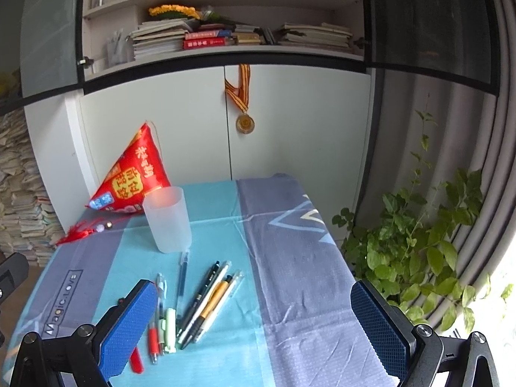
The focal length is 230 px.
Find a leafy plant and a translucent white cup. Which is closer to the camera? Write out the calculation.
Leafy plant: pixel (407, 258), depth ≈ 50.9 cm
Translucent white cup: pixel (162, 219), depth ≈ 33.7 cm
Compare the depths: 33.7 < 50.9
Answer: translucent white cup
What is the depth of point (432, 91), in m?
0.462
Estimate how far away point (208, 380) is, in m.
0.203
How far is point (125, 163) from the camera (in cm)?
41.0
